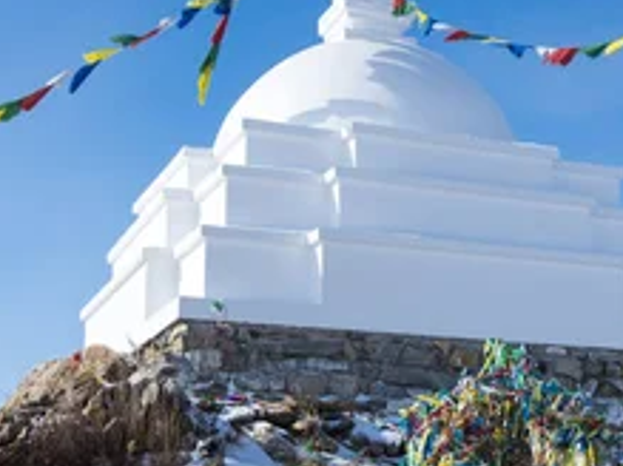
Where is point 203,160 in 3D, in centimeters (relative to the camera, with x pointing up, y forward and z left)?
(92, 1651, 138)

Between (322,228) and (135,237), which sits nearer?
(322,228)

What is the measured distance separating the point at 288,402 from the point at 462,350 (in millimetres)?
3287

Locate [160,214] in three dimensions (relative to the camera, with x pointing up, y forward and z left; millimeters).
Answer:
(221, 16018, 1870)

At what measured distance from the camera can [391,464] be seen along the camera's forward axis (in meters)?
10.3

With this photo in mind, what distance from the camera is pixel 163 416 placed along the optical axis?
9076 mm

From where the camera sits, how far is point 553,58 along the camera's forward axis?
1076cm

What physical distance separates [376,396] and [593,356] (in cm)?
290

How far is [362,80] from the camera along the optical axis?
1685 cm

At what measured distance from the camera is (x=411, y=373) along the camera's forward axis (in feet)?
44.4

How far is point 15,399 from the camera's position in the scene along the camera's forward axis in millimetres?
12729

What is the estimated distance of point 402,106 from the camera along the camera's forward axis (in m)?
16.6

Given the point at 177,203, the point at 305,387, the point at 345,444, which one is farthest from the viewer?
the point at 177,203

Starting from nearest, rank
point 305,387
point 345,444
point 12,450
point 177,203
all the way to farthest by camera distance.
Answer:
point 12,450
point 345,444
point 305,387
point 177,203

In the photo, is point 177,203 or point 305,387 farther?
point 177,203

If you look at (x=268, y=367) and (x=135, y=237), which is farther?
(x=135, y=237)

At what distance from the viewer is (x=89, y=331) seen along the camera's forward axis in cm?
1726

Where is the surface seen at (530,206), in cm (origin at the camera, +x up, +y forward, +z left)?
(33, 1555, -270)

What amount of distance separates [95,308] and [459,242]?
5.24m

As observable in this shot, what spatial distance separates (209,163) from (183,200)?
2.85 ft

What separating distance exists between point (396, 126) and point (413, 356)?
11.7 ft

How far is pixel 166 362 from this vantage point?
12295 mm

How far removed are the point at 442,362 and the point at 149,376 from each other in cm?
491
